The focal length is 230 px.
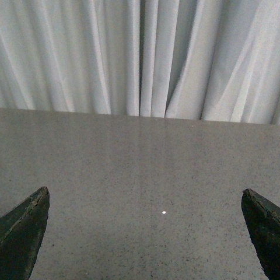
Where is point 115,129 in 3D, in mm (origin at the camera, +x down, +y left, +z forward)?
(-27, 66, 627)

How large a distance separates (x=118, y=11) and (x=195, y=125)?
348 millimetres

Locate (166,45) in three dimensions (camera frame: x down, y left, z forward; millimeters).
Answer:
(-227, -63, 560)

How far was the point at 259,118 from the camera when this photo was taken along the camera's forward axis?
0.664 metres

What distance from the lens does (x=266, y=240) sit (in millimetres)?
85

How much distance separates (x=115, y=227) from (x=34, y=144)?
0.331 meters

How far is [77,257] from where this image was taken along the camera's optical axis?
0.313m

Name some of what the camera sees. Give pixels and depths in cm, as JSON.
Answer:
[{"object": "pleated white curtain", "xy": [132, 52], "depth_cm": 59.2}]

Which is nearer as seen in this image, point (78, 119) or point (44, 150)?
point (44, 150)

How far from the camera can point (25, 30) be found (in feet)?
2.044

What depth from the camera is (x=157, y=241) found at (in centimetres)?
33.6

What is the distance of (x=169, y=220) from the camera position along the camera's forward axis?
1.210ft

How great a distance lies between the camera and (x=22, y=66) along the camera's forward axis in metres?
0.683

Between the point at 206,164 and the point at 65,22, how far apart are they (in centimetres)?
50.7

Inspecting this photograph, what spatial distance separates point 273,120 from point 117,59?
46.2 cm

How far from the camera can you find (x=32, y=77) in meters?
0.704

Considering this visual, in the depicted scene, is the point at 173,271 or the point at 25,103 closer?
the point at 173,271

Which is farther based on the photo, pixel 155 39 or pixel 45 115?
pixel 45 115
